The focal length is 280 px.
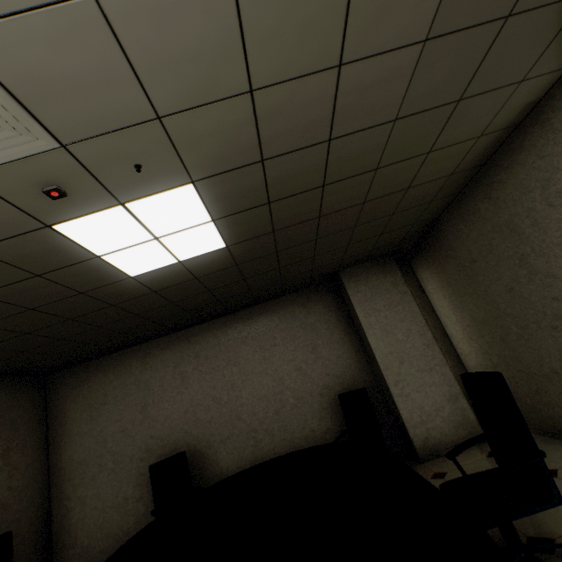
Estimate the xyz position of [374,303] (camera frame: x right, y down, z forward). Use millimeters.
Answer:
(1538, 368, 4621)

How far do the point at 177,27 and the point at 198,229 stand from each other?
4.79 feet

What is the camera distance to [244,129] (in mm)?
1683

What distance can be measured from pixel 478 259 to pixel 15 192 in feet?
14.7

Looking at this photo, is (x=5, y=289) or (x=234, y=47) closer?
(x=234, y=47)

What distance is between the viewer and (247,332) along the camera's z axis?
4.98m

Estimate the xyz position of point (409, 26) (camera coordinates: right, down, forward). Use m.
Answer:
(0.66, -1.30, 1.44)

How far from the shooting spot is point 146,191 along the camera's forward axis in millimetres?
1877

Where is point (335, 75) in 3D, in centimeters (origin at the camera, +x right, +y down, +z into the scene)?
(30, -114, 155)

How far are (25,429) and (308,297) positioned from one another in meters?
4.88

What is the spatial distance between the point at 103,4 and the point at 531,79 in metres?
2.76

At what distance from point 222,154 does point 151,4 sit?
0.79 m

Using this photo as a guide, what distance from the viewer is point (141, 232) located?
88.1 inches

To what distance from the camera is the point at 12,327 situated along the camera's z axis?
2984 mm

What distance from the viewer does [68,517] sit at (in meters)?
4.21

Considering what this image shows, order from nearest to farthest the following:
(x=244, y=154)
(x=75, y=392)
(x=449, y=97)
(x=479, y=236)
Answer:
(x=244, y=154) → (x=449, y=97) → (x=479, y=236) → (x=75, y=392)

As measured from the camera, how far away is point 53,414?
471 cm

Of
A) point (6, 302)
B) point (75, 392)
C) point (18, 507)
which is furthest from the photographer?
point (75, 392)

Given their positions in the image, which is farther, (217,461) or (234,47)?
(217,461)

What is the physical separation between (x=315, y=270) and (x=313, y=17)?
3332 millimetres

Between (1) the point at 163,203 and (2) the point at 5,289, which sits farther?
(2) the point at 5,289

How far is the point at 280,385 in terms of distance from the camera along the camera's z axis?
4660mm

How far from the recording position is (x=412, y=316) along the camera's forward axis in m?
4.52
